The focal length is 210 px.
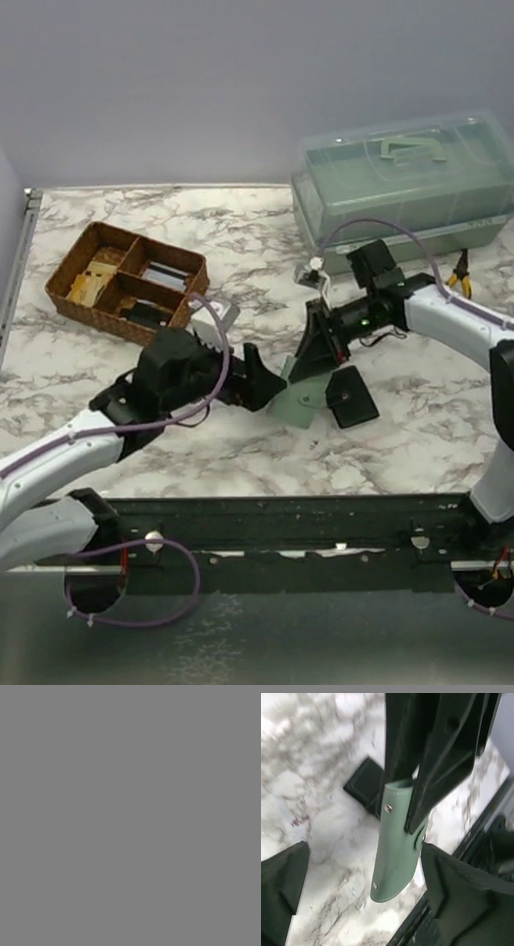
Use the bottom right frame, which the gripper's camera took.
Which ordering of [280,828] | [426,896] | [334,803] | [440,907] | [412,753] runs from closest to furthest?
[440,907] → [412,753] → [280,828] → [334,803] → [426,896]

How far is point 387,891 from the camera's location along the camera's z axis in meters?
0.18

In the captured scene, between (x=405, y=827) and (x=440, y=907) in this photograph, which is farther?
(x=405, y=827)

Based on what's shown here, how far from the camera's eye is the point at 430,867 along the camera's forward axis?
0.423ft

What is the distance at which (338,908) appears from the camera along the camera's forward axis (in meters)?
0.27

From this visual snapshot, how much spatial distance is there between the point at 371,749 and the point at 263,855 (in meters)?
0.24

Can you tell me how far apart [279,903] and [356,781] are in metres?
0.23

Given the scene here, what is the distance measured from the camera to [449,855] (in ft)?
0.38

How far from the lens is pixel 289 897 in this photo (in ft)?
0.36

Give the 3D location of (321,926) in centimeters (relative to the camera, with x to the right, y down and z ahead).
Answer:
(-8.0, 13.1, 25.1)

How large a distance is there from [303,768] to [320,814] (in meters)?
0.07

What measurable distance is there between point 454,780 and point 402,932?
24.2cm

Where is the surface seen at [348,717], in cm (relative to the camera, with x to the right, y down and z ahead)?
(-6.6, -17.5, 35.6)

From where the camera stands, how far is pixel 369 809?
315mm

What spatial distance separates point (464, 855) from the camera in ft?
1.42

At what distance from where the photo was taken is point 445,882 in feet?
0.34

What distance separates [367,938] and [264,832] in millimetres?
192

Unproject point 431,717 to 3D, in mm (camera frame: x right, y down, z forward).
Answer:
(31, -73, 152)

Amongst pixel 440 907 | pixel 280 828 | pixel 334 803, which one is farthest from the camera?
pixel 334 803

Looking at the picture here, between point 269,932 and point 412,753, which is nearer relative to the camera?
point 269,932

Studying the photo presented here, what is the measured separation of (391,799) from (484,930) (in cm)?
9.9

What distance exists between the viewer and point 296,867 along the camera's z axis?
121mm

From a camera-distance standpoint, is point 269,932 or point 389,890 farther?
point 389,890
